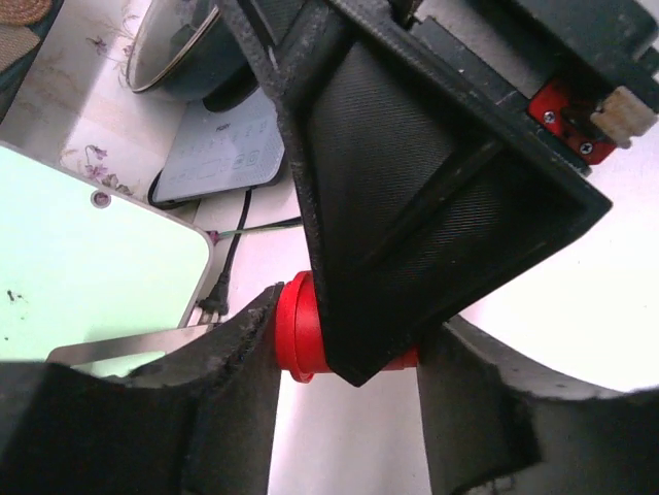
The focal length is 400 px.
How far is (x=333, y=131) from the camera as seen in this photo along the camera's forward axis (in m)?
0.090

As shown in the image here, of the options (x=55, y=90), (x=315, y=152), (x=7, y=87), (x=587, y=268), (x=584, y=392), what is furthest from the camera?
(x=55, y=90)

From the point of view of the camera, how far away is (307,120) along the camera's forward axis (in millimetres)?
90

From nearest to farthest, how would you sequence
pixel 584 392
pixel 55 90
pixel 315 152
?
pixel 584 392 < pixel 315 152 < pixel 55 90

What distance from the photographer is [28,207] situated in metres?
0.364

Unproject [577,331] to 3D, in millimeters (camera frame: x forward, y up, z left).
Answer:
(217, -45, -134)

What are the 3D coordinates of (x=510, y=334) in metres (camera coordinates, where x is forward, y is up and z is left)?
(0.239, -0.051, -0.107)

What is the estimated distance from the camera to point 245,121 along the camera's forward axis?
0.461 metres

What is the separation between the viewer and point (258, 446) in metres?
0.104

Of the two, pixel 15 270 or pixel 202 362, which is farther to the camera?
pixel 15 270

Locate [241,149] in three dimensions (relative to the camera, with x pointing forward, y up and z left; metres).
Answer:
(0.444, 0.110, 0.098)

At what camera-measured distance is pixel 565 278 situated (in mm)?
230

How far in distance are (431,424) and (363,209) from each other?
65 millimetres

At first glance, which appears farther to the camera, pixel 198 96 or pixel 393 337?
pixel 198 96

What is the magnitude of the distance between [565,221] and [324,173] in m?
0.051

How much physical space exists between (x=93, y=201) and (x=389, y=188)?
14.71 inches

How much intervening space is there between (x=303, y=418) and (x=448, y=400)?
0.247m

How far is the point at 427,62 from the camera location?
0.072 metres

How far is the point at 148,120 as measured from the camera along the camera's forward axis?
0.569m

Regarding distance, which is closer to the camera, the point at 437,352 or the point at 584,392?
the point at 584,392

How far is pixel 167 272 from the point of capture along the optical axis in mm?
393

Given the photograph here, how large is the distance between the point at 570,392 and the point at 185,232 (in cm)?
37.9

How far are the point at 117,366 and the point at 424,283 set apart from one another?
0.372m
